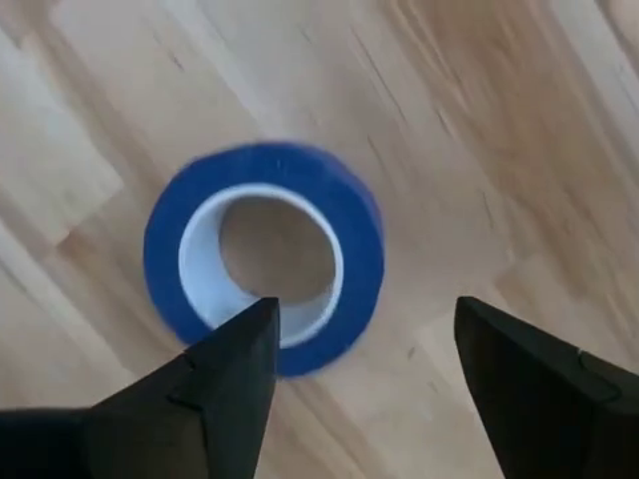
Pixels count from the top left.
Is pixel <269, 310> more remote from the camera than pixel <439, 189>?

No.

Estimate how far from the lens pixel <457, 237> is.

124 millimeters.

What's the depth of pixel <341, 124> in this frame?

121 millimeters.

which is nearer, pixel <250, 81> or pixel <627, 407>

Pixel <627, 407>.

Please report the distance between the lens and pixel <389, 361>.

137 millimeters.

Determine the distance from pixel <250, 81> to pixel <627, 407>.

112 millimeters.

